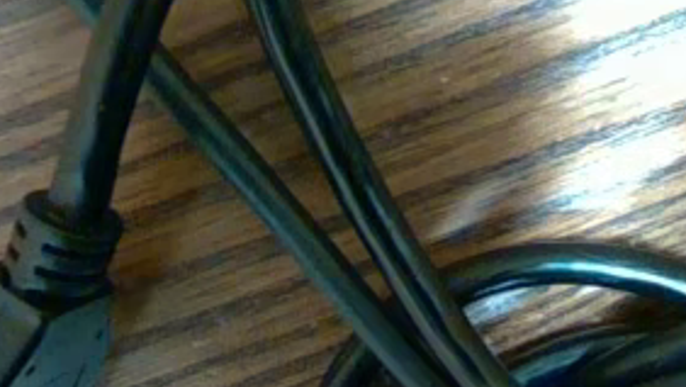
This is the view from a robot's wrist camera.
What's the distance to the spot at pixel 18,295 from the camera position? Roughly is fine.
approximately 3in
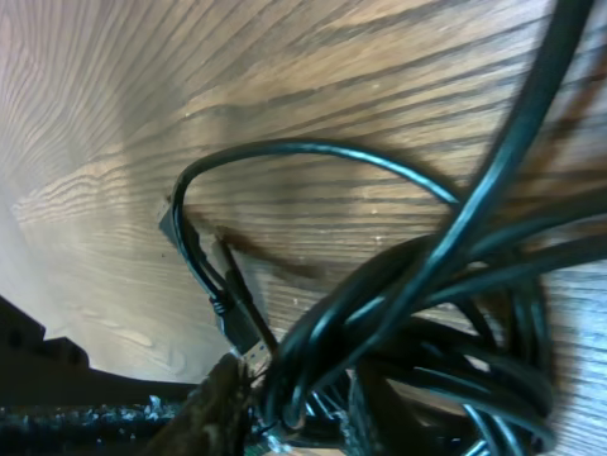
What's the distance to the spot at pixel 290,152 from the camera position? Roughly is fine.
approximately 6in
